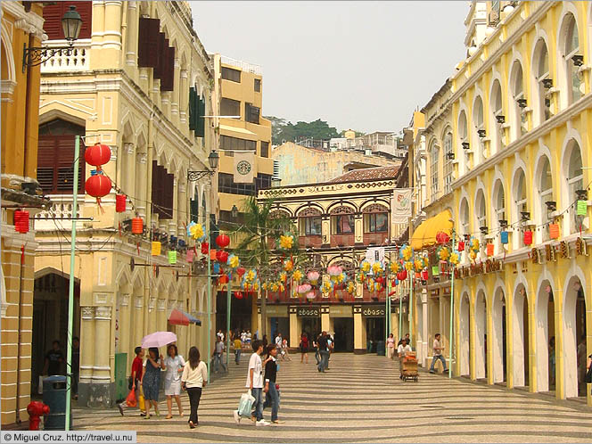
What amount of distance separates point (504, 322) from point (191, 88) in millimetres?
14612

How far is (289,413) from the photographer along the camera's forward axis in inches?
818

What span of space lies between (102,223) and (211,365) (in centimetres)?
1673

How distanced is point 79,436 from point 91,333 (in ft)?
29.3

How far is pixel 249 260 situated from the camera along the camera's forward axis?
2116 inches

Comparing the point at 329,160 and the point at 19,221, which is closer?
the point at 19,221

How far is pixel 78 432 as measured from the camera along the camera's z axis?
1537cm

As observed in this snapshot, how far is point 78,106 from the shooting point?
79.0 ft

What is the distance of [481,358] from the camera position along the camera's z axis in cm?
3231

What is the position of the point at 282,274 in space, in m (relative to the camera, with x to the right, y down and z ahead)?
(-0.63, 2.39, 42.41)

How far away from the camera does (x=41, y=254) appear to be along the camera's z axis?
24.0 meters

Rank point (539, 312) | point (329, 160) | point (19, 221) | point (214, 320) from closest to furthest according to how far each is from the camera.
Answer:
point (19, 221) < point (539, 312) < point (214, 320) < point (329, 160)

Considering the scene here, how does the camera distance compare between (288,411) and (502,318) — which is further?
(502,318)

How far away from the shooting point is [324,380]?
108ft

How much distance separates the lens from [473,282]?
32.9 metres

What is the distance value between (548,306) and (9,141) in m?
18.4

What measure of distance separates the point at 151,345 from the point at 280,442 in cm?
594

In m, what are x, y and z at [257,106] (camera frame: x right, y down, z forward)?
(-2.96, -8.80, 70.44)

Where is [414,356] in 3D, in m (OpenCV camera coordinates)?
(4.14, 4.70, 32.40)

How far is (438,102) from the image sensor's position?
39903mm

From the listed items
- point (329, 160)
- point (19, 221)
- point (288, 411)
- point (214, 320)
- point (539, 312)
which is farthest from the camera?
point (329, 160)

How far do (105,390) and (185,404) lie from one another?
204cm

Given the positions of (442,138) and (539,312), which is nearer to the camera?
(539,312)
